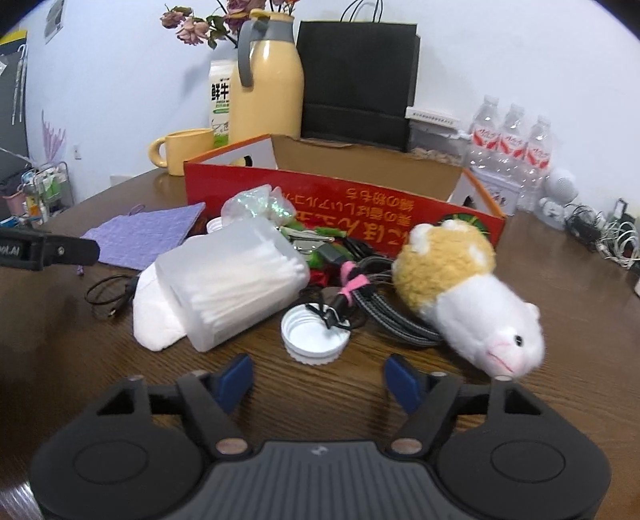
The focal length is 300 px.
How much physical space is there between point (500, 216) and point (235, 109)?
1.502 feet

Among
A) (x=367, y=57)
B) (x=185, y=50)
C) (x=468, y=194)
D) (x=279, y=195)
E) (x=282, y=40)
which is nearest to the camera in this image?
(x=279, y=195)

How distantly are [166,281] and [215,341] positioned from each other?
0.047 metres

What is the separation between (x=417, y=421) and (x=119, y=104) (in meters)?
1.363

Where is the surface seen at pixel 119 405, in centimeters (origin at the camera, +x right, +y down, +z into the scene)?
(-5.9, 3.4, 6.8)

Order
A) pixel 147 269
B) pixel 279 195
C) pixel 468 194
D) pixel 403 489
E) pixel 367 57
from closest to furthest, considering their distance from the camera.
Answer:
pixel 403 489, pixel 147 269, pixel 279 195, pixel 468 194, pixel 367 57

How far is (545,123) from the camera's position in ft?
1.352

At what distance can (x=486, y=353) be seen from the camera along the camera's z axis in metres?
0.139

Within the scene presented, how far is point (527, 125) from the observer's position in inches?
17.90

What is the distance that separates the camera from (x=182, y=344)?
17.4 cm

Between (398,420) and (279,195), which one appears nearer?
(398,420)

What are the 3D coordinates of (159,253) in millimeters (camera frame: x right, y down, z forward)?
(-147, -32, 242)

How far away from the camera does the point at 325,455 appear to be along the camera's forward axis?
2.09 inches

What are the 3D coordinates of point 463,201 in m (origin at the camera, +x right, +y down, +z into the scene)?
(0.196, -0.120, 0.363)

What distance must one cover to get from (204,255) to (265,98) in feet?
1.281

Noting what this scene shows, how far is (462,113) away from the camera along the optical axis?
0.513 metres

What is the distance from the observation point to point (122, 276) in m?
0.222

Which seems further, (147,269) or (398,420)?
(147,269)

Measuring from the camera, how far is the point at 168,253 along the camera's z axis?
0.168 m

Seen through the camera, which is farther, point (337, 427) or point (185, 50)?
point (185, 50)

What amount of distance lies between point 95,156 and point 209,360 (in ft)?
4.885

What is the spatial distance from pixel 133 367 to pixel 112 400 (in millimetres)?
107

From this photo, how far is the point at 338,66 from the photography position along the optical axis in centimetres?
47.0
